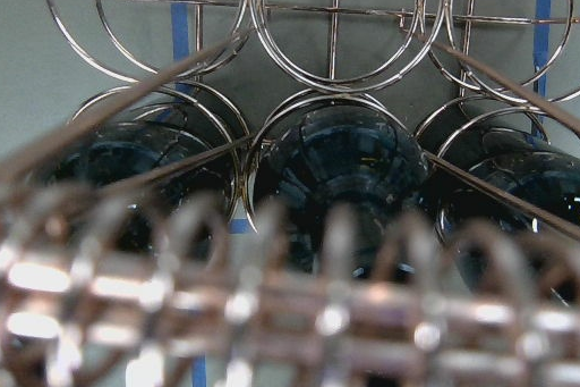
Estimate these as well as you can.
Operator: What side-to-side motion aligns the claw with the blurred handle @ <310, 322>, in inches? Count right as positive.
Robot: -0.6
